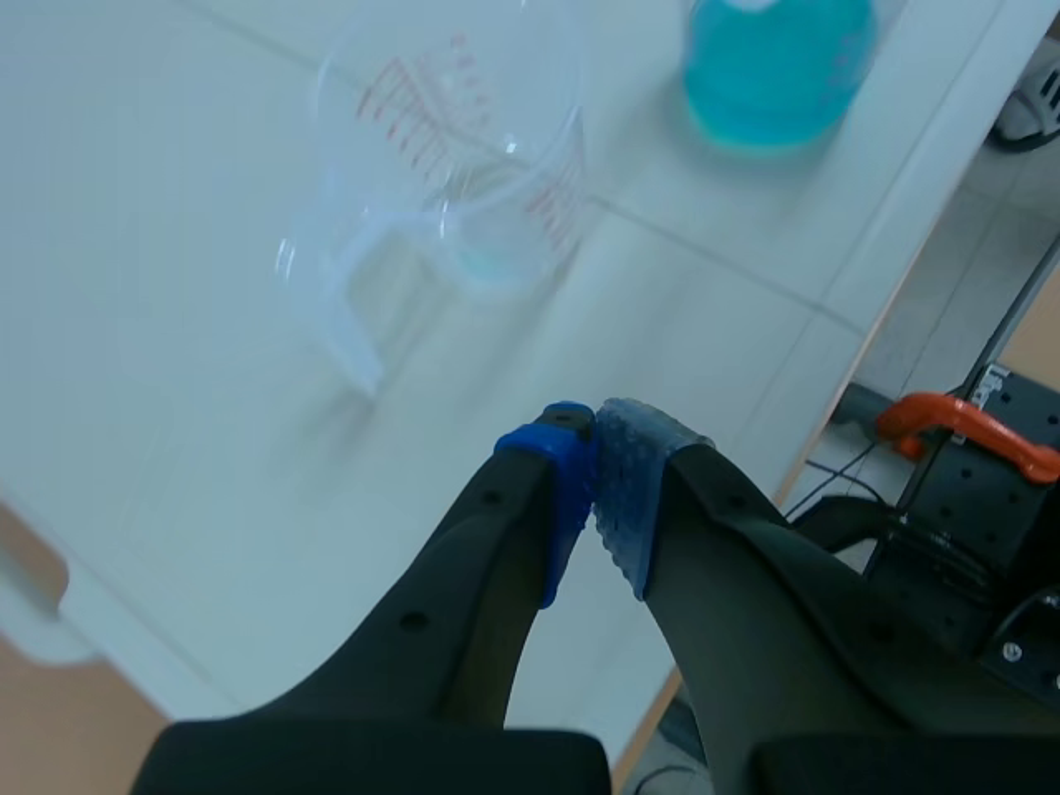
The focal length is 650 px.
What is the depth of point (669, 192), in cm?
28.0
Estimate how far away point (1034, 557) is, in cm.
38.6
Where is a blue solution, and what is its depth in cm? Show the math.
Pixel: (774, 73)
Edge pixels: (684, 73), (863, 73)
Size in pixels = 863 - 684 = 179 px
Physical size ~ 6.9 cm
Distance = focal length * physical size / size in pixels = 650 * 6.9 / 179 = 25.1 cm
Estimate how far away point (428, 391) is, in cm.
27.2
